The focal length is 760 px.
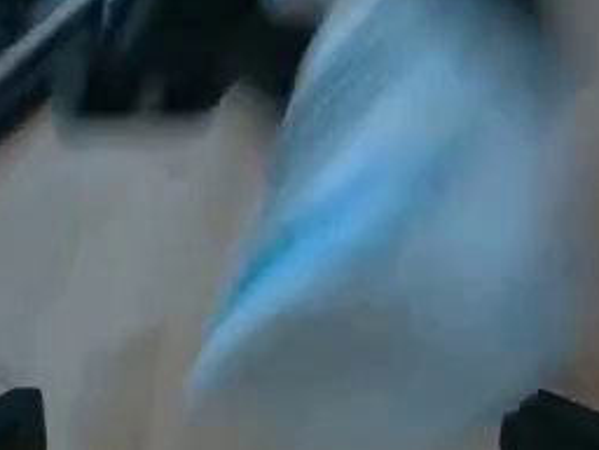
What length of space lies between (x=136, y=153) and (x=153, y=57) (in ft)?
0.80

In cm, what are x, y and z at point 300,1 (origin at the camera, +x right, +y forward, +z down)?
(-0.1, 19.5, -5.5)

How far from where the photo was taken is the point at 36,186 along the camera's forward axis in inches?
19.66

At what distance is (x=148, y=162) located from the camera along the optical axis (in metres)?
0.41

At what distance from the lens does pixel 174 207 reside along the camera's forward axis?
0.36 meters

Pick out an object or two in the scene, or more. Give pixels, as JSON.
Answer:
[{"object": "bottle", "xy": [391, 266]}]

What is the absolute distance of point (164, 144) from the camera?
408 mm

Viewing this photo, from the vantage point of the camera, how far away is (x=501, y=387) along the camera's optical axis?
0.11 meters

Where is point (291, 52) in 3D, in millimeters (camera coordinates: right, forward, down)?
(-3, 183, -40)

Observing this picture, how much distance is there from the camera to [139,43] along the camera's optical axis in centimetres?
19.0

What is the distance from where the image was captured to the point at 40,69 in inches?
23.01

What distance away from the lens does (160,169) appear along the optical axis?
394 millimetres
